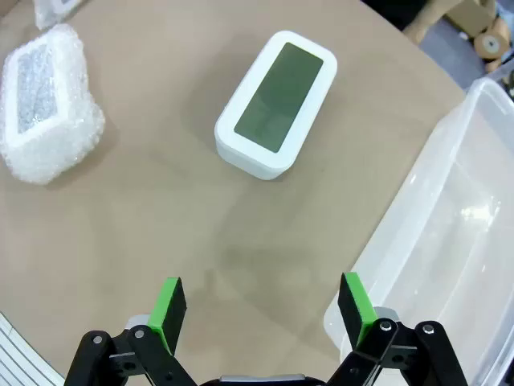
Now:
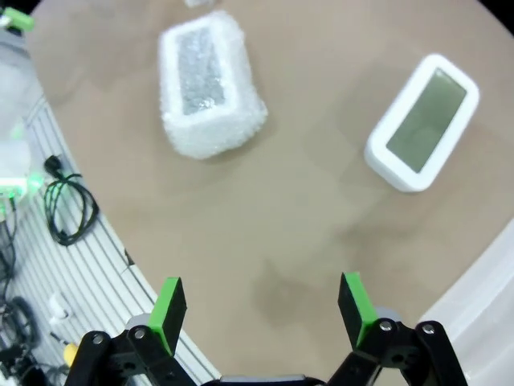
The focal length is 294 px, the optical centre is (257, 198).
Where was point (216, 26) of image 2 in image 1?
[54, 39]
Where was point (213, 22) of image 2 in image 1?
[52, 36]
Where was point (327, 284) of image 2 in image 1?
[205, 300]
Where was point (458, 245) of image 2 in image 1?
[347, 226]
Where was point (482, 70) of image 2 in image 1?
[341, 45]
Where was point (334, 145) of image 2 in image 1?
[183, 145]
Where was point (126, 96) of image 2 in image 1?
out of view
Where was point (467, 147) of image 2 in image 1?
[334, 122]
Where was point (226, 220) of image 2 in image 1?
[82, 249]
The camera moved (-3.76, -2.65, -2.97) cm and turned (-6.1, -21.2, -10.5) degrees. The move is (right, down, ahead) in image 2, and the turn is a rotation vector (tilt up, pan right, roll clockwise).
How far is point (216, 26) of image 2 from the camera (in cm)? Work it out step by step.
Same point in image 1: (54, 39)
Lens distortion: too large to triangulate
Depth: about 27.1 cm
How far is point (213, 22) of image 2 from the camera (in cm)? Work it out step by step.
Same point in image 1: (52, 36)
Lens distortion: too large to triangulate
Depth: about 27.4 cm
